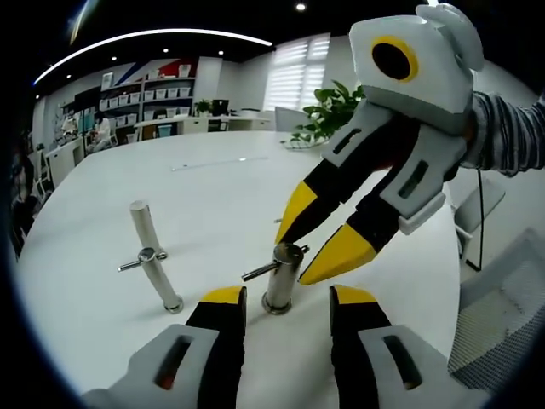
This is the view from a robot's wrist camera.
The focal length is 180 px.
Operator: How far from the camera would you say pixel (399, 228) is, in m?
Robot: about 0.083 metres
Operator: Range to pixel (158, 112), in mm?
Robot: about 3347 millimetres
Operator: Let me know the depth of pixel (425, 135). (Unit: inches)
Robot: about 3.0 inches
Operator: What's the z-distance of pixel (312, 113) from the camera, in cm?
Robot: about 72.3 centimetres
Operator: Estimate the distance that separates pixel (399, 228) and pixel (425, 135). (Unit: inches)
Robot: about 2.3 inches
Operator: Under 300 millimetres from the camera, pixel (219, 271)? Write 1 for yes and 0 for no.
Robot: 1
